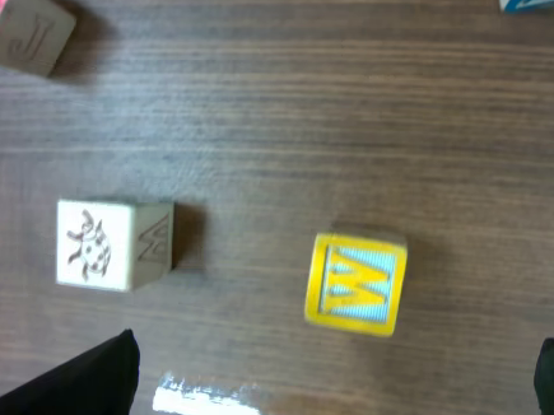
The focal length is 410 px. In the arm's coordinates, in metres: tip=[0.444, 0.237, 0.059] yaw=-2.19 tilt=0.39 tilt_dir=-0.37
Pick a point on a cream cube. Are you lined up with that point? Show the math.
Cream cube: pixel (112, 245)
Going straight down, the gripper lands at: (350, 308)
Gap right in the picture ≈ -0.084 m
Gap up in the picture ≈ 0.019 m
Picture right, in the arm's axes = (cos(yaw), sin(yaw)) = (cos(-2.19), sin(-2.19)) = (-0.580, -0.814)
Picture up, in the arm's axes = (-sin(yaw), cos(yaw)) = (0.814, -0.580)
Move = gap right × picture right + gap up × picture up = -0.084 × (-0.580, -0.814) + 0.019 × (0.814, -0.580) = (0.064, 0.057) m
Target = tip + move = (0.444, 0.237) + (0.064, 0.057) = (0.508, 0.294) m
Distance to move = √(0.064² + 0.057²) = 0.086 m
Lined up (within 0.02 m)? 0.086 ≥ 0.02, so no
